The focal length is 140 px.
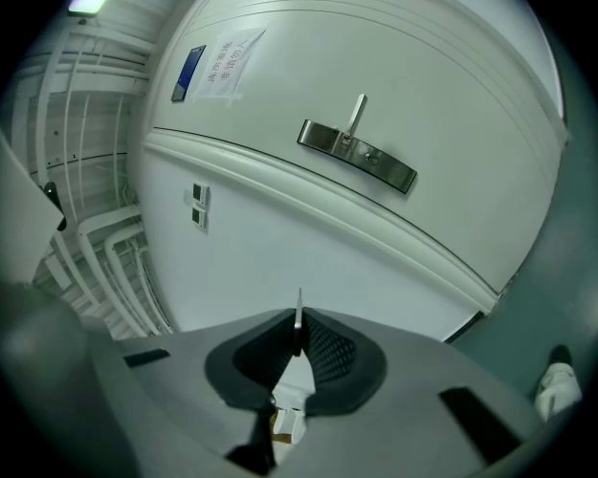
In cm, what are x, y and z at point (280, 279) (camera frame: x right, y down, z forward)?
(-7.3, 16.4, 56.8)

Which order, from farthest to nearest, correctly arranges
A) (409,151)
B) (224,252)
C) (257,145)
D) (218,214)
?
1. (224,252)
2. (218,214)
3. (257,145)
4. (409,151)

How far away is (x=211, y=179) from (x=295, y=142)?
1.129 feet

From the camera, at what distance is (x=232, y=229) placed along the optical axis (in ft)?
1.78

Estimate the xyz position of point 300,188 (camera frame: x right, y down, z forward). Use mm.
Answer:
(5, -143, 397)

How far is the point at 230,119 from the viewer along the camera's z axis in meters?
0.37

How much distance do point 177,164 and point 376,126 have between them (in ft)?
2.56

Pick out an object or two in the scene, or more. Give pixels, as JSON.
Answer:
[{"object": "key", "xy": [299, 312]}]

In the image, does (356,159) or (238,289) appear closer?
(356,159)

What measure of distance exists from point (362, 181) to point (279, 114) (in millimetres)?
303

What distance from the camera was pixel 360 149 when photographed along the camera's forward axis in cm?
31.5

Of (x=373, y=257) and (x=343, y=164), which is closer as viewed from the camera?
(x=343, y=164)

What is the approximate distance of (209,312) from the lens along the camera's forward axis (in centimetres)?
93.5

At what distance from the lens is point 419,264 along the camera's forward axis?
1.212ft

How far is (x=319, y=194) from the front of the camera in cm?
39.2

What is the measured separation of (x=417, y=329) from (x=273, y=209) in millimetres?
793

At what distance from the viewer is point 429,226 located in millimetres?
341

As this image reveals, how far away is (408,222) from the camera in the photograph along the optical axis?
1.183 feet
